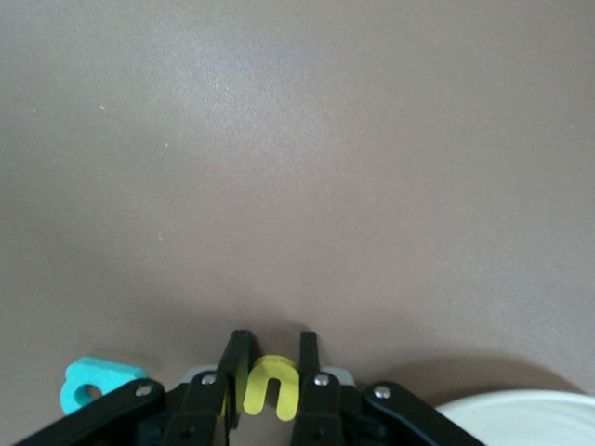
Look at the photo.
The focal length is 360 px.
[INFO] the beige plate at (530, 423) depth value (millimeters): 152
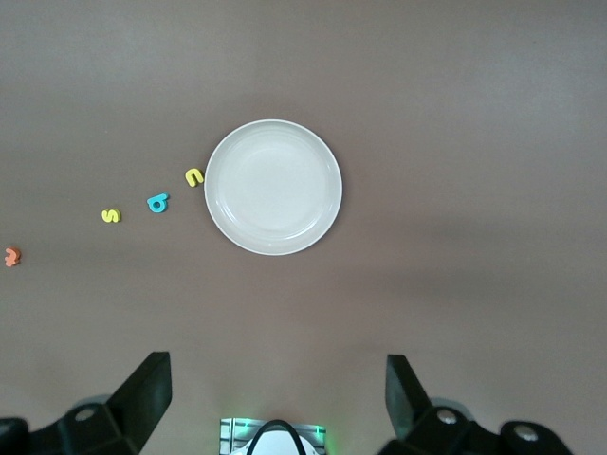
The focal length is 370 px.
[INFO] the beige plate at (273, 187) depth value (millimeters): 551
